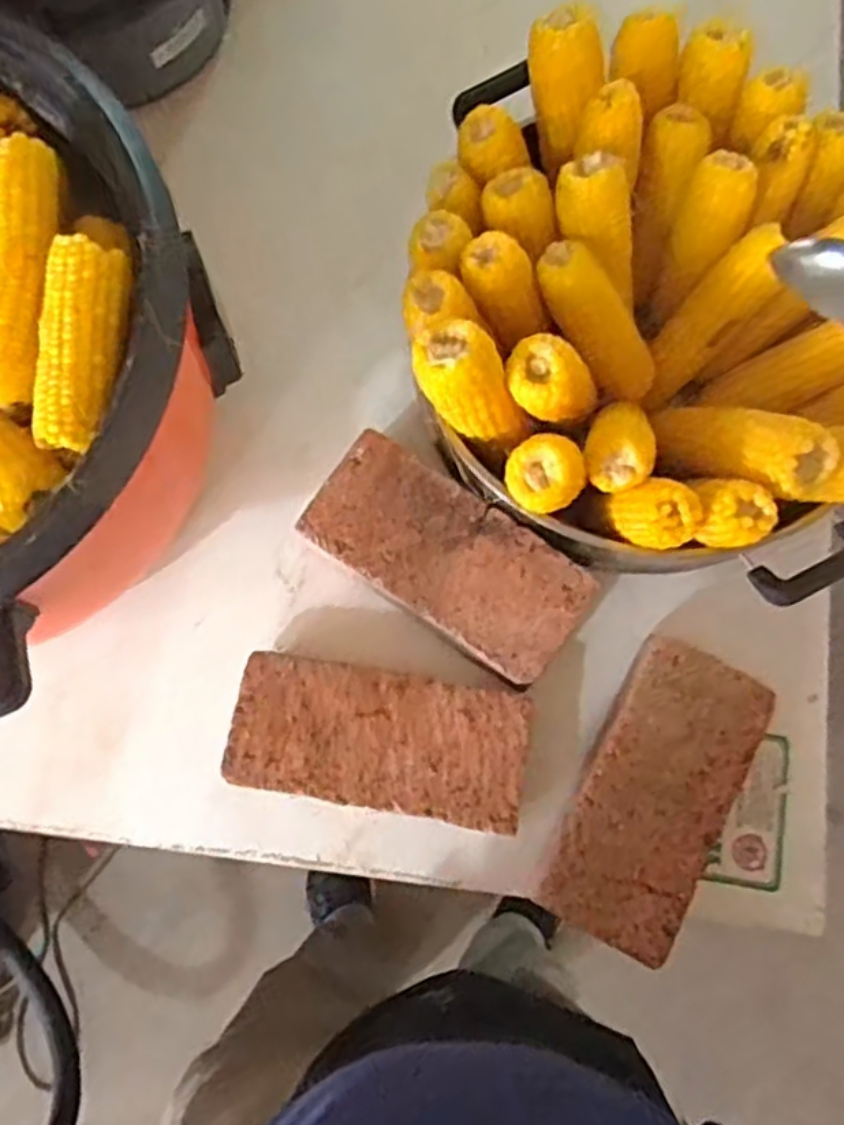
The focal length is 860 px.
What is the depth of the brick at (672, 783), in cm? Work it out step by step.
Opposite edges: (716, 656), (593, 937)
Physical size ~ 23.3 cm
Size in the image = sqrt((716 - 593)**2 + (937 - 656)**2) = 307 px
Depth = focal length * physical size / size in the image = 860 * 23.3 / 307 = 65.3 cm
